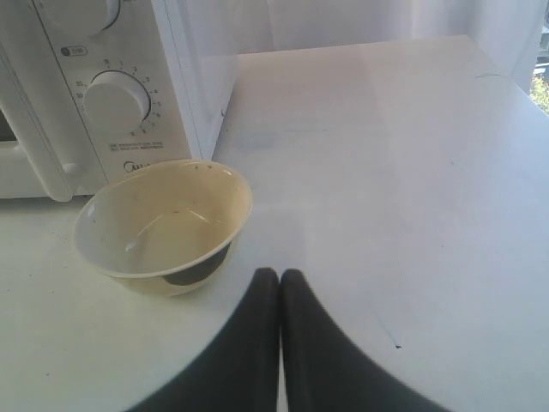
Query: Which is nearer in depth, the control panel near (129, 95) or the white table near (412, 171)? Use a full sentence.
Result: In the comparison between the control panel near (129, 95) and the white table near (412, 171), the closer to the camera is the control panel.
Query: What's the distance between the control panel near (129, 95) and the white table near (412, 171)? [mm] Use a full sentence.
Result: Measured point to point, the control panel near (129, 95) and the white table near (412, 171) are 259 millimetres apart.
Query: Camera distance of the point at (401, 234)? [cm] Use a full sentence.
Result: The z-distance from the camera to the point at (401, 234) is 33.6 centimetres.
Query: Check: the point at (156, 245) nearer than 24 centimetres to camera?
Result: No
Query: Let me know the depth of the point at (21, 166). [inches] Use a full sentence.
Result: The point at (21, 166) has a depth from the camera of 14.3 inches.
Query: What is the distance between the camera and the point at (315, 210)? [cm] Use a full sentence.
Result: The camera sees the point at (315, 210) at a depth of 36.8 centimetres.
